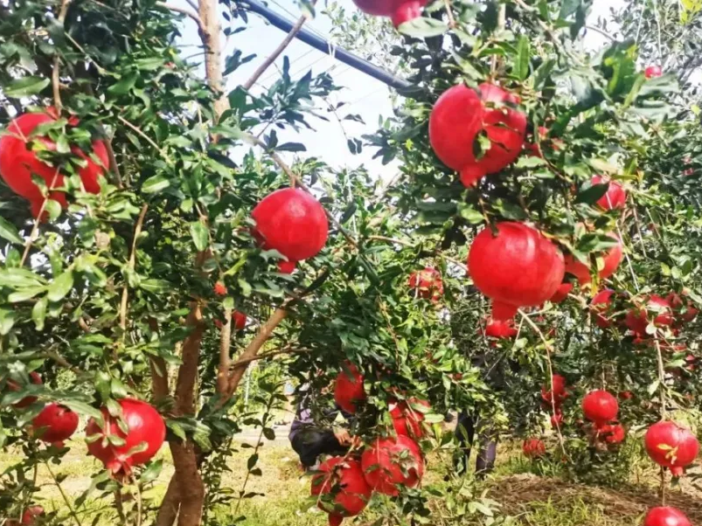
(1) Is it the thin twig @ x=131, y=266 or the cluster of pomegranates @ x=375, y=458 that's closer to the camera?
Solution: Looks like the thin twig.
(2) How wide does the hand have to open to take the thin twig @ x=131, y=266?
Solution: It measures about 1.0 centimeters.
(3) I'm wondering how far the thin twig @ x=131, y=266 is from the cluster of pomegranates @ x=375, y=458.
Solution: Roughly 50.3 centimeters.
